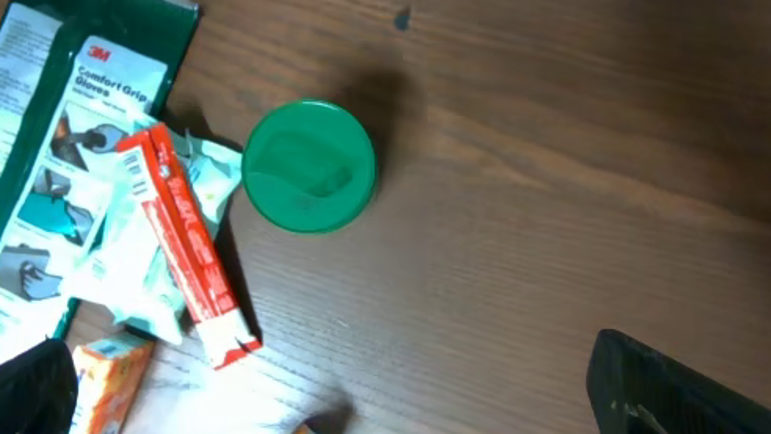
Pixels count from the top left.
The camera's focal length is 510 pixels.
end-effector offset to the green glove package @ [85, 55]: 162 millimeters left, then 15 millimeters up, then 275 millimeters forward.
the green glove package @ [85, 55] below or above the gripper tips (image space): Above.
